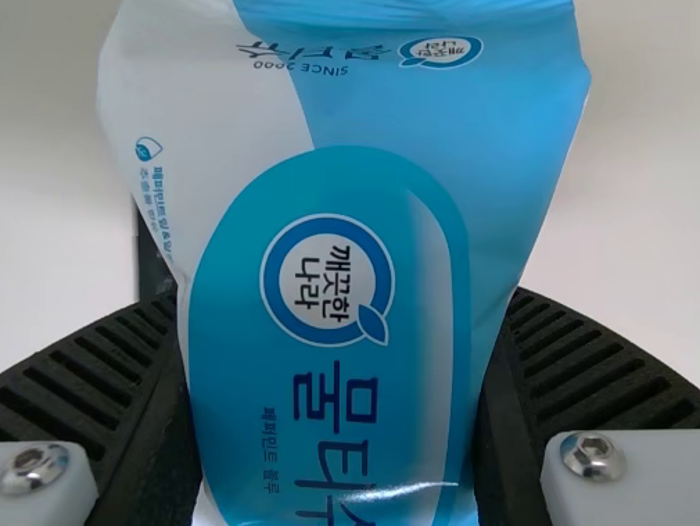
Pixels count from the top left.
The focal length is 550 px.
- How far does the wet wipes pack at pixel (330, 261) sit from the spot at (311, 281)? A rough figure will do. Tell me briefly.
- About 4 mm.
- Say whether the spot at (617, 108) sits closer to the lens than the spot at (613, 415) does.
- no
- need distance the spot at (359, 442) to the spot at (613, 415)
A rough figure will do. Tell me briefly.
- Best guess: 37 mm.
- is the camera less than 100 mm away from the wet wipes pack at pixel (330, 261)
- yes
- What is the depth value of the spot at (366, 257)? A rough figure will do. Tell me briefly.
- The spot at (366, 257) sits about 79 mm away.
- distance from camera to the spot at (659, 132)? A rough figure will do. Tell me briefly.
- It's about 171 mm away.
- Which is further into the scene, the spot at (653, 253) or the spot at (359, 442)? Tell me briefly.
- I think the spot at (653, 253).
